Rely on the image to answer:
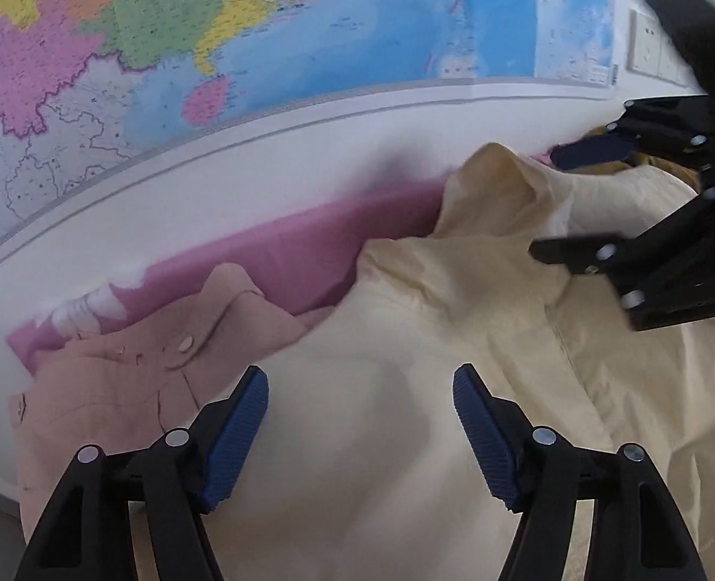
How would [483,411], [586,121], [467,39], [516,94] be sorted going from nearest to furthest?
1. [483,411]
2. [467,39]
3. [516,94]
4. [586,121]

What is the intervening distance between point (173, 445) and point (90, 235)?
0.242 m

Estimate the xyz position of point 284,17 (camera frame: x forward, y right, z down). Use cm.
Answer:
(15.9, -4.8, -17.7)

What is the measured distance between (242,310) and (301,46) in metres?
0.186

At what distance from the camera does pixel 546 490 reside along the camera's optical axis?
0.054 m

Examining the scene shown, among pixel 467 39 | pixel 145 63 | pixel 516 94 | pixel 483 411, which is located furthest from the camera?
pixel 516 94

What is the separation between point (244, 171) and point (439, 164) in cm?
16.7

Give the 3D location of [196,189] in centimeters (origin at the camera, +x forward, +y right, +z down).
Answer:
(22.6, -12.2, -7.7)

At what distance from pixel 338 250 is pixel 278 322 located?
0.314 ft

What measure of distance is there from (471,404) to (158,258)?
0.265 metres

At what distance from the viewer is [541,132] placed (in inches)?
11.15

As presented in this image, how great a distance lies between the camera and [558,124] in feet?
0.918

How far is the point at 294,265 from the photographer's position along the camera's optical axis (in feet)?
0.926

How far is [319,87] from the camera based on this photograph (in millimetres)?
203

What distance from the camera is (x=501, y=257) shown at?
0.688ft

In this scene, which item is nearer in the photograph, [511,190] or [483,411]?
[483,411]

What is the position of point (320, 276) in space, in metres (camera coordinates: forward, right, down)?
(0.296, -0.032, -0.012)

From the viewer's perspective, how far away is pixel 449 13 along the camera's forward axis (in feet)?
0.584

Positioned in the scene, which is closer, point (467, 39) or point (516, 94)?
point (467, 39)

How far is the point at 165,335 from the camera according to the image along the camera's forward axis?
23.6 cm

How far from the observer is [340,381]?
0.569 feet

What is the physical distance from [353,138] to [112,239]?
21.6 cm

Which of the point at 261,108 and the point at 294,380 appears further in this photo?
the point at 261,108
